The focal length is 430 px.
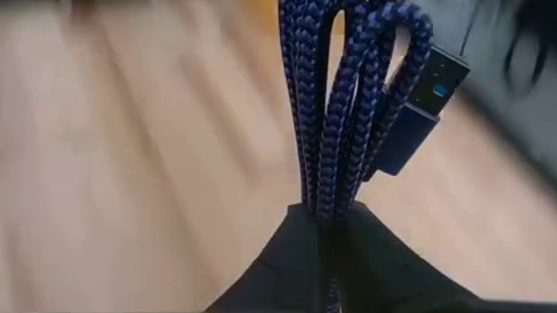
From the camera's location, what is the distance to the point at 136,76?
46.9cm

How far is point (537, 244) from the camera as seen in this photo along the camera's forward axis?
17.23 inches

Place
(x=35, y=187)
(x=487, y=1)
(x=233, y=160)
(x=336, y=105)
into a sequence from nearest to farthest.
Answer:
(x=336, y=105) < (x=35, y=187) < (x=233, y=160) < (x=487, y=1)

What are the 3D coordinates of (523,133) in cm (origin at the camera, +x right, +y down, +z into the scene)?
(29.7, -2.8, 51.8)

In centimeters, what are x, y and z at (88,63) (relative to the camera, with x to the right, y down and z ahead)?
(-20.7, -10.2, 46.7)

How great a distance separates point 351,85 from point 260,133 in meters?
0.366

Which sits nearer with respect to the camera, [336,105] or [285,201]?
[336,105]

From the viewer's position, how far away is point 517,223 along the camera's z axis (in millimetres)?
449

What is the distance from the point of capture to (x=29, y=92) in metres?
0.428

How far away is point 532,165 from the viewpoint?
50.1 centimetres

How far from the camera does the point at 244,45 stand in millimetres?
534

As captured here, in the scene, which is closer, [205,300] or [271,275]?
[271,275]

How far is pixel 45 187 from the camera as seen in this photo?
372 millimetres

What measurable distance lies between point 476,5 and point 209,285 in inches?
99.94

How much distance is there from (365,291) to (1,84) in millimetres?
471

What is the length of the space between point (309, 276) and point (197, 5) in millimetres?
552

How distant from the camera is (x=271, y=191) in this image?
414 millimetres

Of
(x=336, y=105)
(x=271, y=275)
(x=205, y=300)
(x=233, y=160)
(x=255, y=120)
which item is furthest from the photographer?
(x=255, y=120)

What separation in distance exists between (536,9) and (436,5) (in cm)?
49.4

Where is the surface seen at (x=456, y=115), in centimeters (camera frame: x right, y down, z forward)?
(22.2, -5.2, 53.4)

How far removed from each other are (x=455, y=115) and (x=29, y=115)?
1.558ft

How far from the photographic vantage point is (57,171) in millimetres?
383
